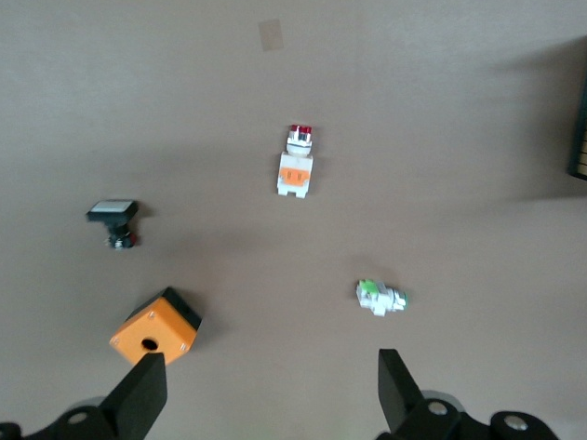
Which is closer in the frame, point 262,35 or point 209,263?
point 262,35

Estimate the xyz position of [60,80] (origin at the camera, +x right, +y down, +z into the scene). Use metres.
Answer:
(-0.268, -0.160, 0.414)

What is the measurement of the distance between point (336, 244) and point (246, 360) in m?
0.23

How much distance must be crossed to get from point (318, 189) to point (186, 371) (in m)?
0.35

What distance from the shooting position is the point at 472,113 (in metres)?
0.42

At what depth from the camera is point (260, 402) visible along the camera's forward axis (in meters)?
0.57

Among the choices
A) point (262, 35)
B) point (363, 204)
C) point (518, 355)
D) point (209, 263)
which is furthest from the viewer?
point (518, 355)

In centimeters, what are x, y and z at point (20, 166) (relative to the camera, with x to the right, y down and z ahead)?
(-34.0, -6.6, 44.9)

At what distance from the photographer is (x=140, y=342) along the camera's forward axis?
17.94 inches

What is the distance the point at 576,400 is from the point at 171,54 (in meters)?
0.76

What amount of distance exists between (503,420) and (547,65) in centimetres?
43.9

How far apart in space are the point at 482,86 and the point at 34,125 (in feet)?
1.73

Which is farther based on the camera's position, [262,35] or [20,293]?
[20,293]

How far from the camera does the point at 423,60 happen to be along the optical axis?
1.308 feet

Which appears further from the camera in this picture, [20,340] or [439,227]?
[20,340]

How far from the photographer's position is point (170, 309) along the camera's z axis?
470 millimetres

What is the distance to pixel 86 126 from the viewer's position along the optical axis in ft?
1.41

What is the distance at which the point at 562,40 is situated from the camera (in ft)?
1.28

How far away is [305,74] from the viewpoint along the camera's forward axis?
0.41 metres

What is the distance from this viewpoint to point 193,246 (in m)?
0.48

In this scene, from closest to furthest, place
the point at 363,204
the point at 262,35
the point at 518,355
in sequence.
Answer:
the point at 262,35
the point at 363,204
the point at 518,355

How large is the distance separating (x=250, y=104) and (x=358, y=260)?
0.24m

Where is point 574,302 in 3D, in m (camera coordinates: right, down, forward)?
(0.394, 0.116, 0.496)
